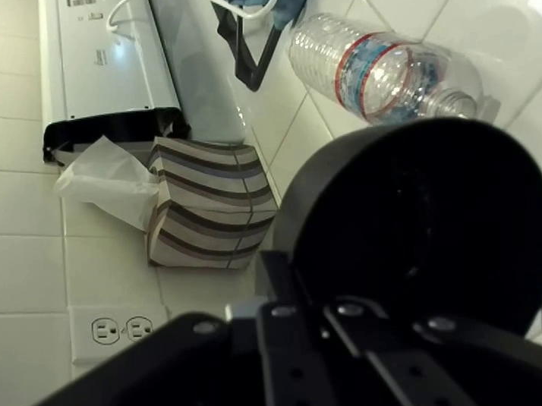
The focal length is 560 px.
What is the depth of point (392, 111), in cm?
39.3
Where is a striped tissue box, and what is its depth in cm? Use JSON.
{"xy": [216, 206], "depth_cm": 61.0}
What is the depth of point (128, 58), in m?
0.758
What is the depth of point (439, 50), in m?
0.384
